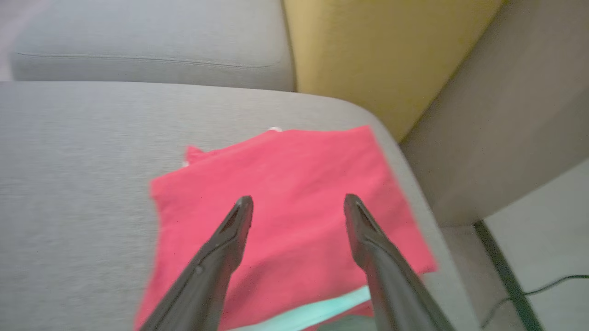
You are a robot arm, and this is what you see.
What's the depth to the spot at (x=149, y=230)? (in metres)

0.184 m.

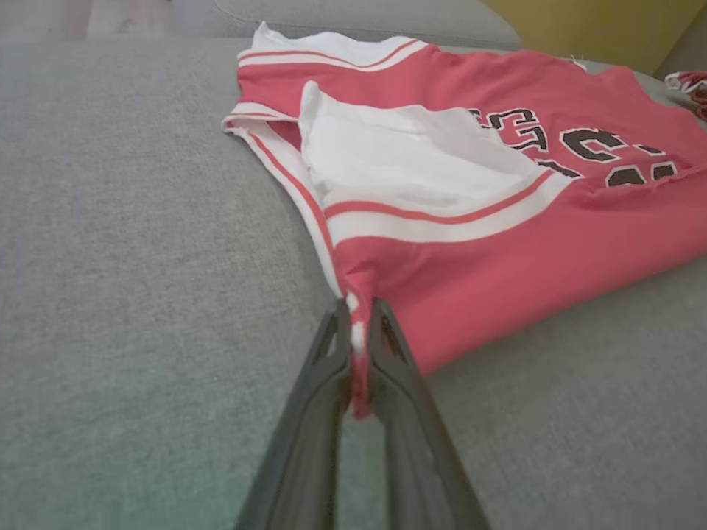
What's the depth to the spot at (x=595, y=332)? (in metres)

0.154 m.

